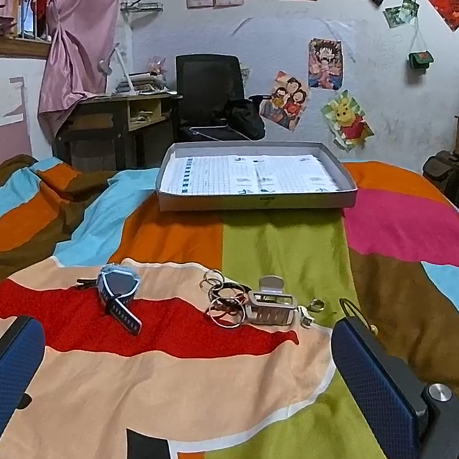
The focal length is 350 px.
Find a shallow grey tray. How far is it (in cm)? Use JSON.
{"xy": [310, 200], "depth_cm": 55.2}
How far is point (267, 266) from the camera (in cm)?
49.6
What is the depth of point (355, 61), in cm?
206.0
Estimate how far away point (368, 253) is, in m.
0.510
